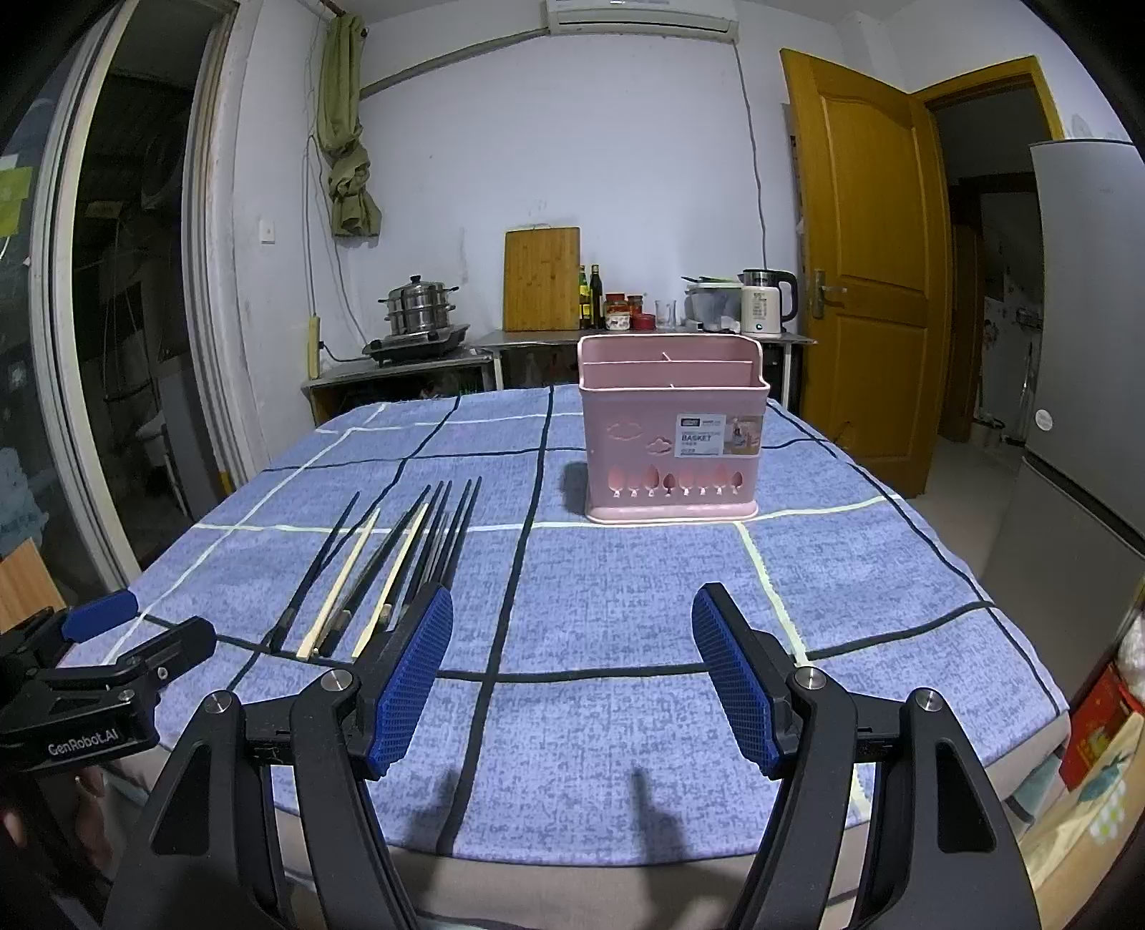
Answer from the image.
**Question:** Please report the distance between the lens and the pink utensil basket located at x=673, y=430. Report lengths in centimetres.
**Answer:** 31.9 cm

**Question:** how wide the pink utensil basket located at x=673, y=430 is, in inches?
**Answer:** 5.4 in

